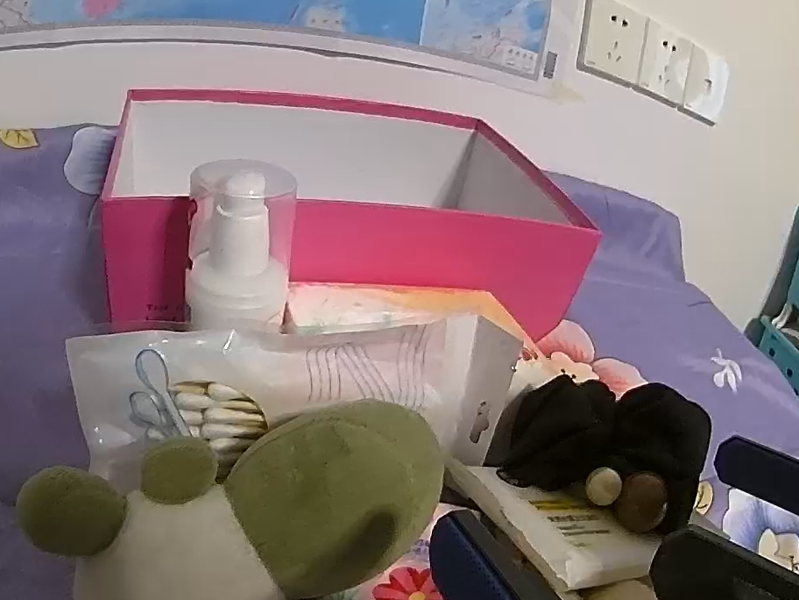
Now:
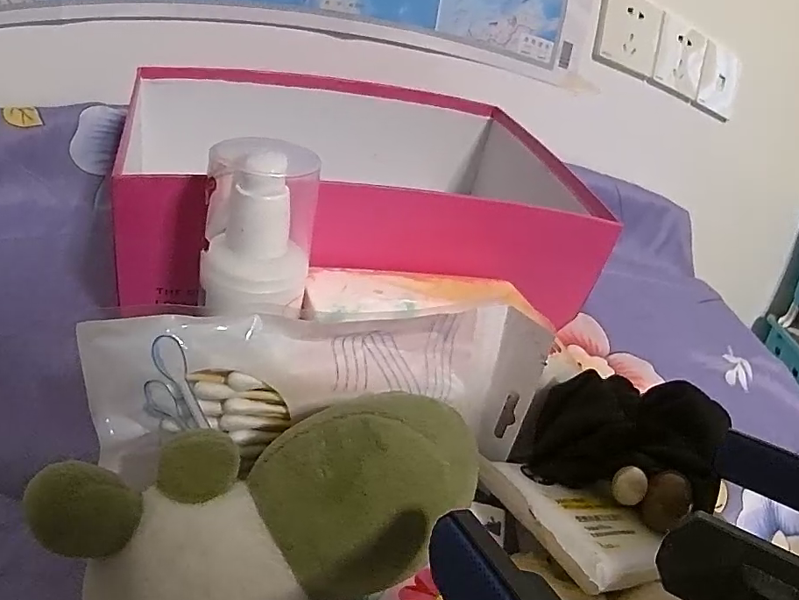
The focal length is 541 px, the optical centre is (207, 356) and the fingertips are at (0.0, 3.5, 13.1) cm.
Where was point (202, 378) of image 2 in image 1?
[183, 389]
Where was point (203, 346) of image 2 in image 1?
[184, 359]
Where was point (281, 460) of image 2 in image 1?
[255, 464]
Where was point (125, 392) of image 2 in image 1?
[112, 403]
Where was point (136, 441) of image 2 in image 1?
[124, 449]
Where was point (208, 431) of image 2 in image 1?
[190, 438]
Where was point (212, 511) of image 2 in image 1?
[191, 514]
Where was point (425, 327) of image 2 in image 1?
[396, 338]
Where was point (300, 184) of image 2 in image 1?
[279, 204]
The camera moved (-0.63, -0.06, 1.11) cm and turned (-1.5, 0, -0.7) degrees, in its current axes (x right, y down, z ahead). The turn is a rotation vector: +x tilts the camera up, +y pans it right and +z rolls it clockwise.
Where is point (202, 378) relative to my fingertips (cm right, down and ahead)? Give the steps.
Match in image 1: (183, 389)
Lens distortion: small
With the camera's turn undone = (183, 389) rotated by (1.5, 0, 0.7) degrees = (183, 375)
Disparity in x = 183 - 202 = -19 px
Pixels from centre = 183 - 207 = -24 px
Depth = (focal length × move right - pixels from centre × move ahead) / disparity = (541 × (-0.63) - (-24) × 1.11) / (-19) = (-340.83 - (-26.64)) / (-19) = -314.19 / (-19) = 16.5 cm
Right of the camera = (x - centre x) × depth / focal length = (202 - 207) × 16.5 / 541 = -0.2 cm
Down from the camera = (y - centre y) × depth / focal length = (378 - 356) × 16.5 / 541 = 0.7 cm
Offset = (right, down, depth) - fingertips = (-0.2, 0.7, 16.5) - (0.0, 3.5, 13.1) = (-0.2, -2.8, 3.4) cm
Would the fingertips close on that exact spot? no
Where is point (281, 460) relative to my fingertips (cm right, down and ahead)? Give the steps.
Match in image 1: (255, 464)
Lens distortion: too large to triangulate
Depth by eye ≈ 14.0 cm
Right of the camera = (x - centre x) × depth / focal length = (281 - 207) × 14.0 / 541 = 1.9 cm
Down from the camera = (y - centre y) × depth / focal length = (460 - 356) × 14.0 / 541 = 2.7 cm
Offset = (right, down, depth) - fingertips = (1.9, 2.7, 14.0) - (0.0, 3.5, 13.1) = (1.9, -0.8, 0.9) cm
Would the fingertips close on that exact spot? maybe
